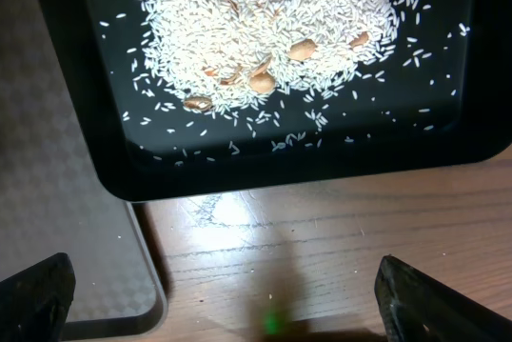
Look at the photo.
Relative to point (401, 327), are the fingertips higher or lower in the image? Higher.
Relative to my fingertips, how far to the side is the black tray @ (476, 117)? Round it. Right: 17 centimetres.
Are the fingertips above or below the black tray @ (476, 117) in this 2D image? Below.
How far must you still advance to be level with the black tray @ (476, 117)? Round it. 13 centimetres.
